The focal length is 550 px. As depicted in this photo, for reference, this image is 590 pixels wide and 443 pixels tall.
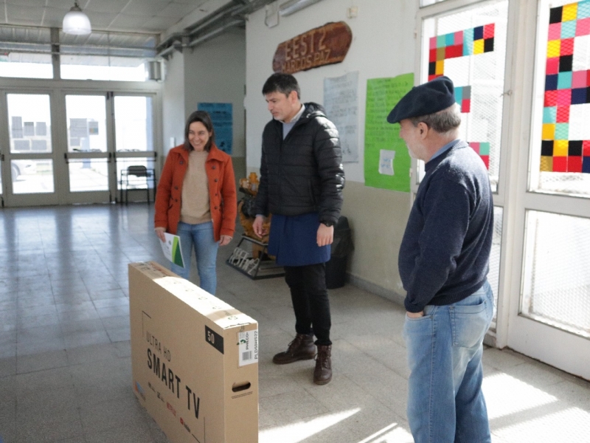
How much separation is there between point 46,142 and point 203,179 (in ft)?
27.6

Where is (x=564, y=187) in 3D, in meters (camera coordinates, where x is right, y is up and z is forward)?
(1.49, 0.19, 3.05)

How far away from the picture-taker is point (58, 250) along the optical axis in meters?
6.38

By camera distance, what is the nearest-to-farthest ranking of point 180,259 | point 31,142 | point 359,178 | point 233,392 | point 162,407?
1. point 233,392
2. point 162,407
3. point 180,259
4. point 359,178
5. point 31,142

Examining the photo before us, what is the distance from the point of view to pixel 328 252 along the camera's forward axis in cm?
290

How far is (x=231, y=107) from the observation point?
9281 millimetres

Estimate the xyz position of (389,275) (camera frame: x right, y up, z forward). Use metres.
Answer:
(0.76, -0.43, 4.43)

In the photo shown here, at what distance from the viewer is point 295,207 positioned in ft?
9.27

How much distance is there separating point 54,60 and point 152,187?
2901 millimetres

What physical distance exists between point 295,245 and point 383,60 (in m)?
2.16

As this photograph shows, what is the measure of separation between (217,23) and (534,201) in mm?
5762

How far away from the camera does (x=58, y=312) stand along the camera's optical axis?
412cm

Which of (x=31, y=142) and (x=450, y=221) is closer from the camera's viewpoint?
(x=450, y=221)

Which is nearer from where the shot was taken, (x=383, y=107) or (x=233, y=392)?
(x=233, y=392)

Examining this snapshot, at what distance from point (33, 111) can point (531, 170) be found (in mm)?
9547

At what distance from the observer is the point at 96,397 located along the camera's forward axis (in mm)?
2734

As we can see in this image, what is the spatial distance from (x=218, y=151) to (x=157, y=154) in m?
8.27

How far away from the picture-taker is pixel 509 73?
321cm

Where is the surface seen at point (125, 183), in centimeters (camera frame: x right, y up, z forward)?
(-340, 76, 1103)

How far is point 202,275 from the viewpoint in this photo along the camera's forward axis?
11.0 feet

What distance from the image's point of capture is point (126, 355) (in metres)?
3.31

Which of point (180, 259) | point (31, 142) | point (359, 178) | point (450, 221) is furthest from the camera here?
point (31, 142)
